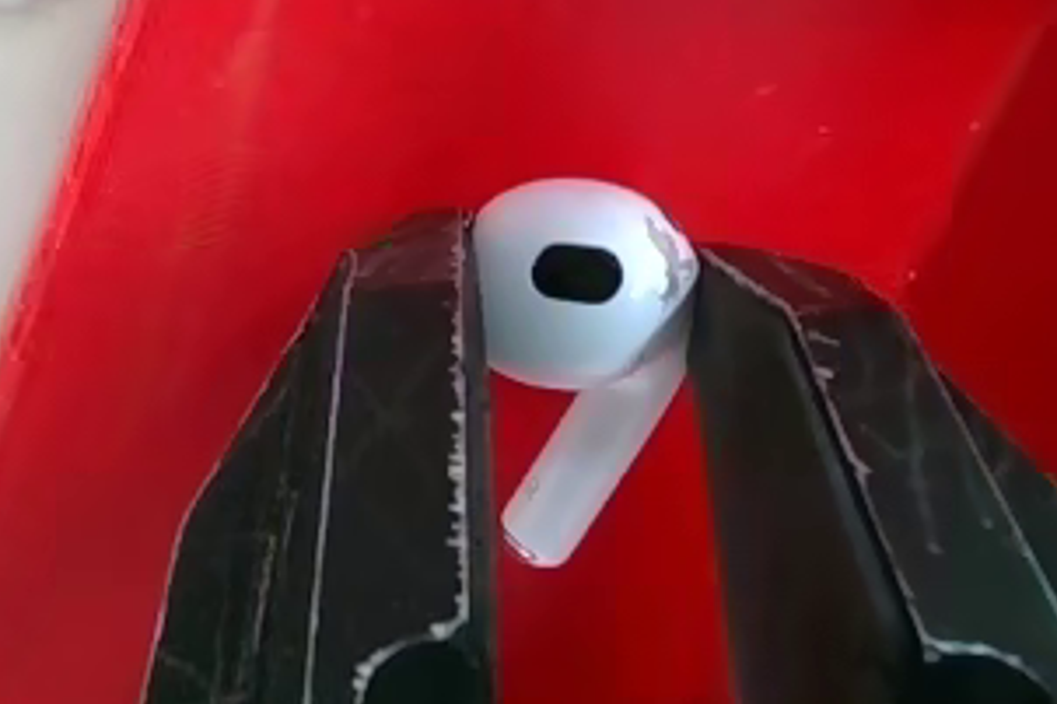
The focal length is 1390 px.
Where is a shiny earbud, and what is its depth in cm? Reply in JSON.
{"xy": [586, 271], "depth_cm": 9.6}
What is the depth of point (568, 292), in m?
0.097
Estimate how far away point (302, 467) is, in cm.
6.9
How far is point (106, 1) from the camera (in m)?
0.102
